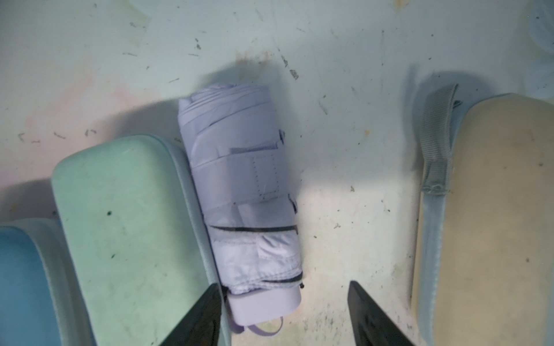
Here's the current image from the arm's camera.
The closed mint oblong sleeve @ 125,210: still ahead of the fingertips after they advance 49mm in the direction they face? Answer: No
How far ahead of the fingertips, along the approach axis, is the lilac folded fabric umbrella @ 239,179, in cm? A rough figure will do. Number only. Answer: 5
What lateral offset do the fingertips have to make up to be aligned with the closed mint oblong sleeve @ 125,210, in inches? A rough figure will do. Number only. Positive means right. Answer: -4
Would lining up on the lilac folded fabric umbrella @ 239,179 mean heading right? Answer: No
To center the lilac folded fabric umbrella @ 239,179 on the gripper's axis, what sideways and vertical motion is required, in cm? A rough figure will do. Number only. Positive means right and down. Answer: -3, -3
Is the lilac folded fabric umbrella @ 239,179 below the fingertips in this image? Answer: No
